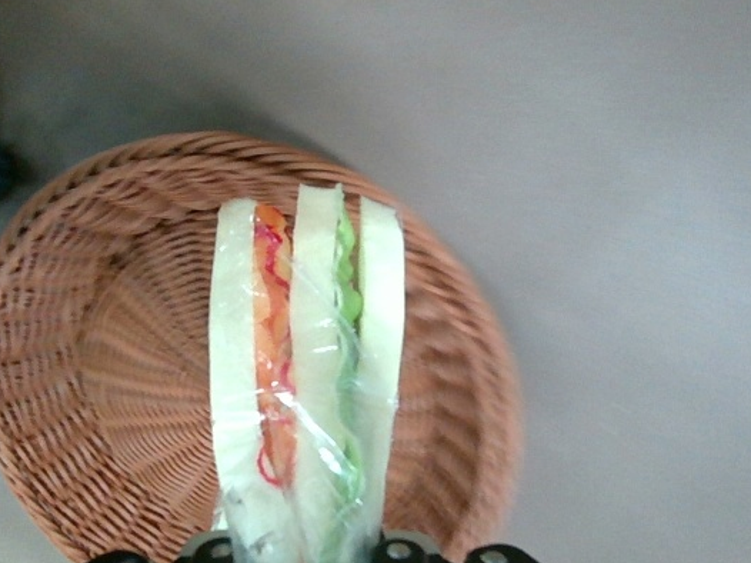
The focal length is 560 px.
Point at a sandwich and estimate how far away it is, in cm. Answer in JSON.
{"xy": [306, 405], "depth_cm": 11.4}
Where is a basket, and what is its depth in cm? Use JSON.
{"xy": [83, 363], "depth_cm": 33.2}
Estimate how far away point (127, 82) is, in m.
0.29
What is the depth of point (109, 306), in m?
0.32
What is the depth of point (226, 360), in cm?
11.6
